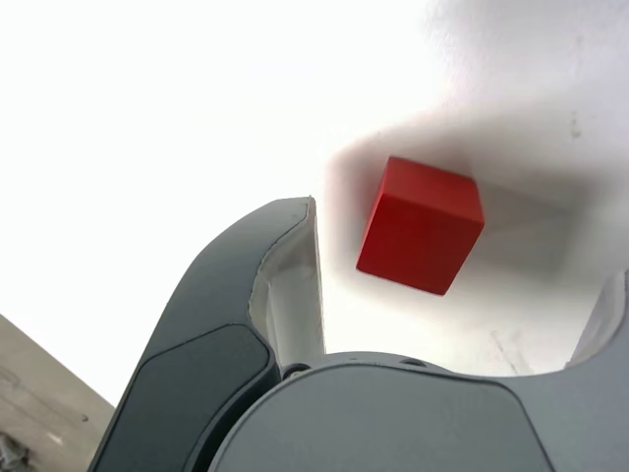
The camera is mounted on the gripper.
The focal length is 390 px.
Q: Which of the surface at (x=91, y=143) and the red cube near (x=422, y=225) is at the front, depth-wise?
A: the red cube near (x=422, y=225)
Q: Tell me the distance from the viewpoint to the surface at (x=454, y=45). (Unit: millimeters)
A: 145 millimeters
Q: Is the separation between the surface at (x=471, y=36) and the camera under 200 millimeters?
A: yes
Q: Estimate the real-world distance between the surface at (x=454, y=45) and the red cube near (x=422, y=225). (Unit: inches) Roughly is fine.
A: 3 inches
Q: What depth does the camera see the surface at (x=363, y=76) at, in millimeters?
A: 159 millimeters
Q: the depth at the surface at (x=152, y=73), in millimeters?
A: 182 millimeters
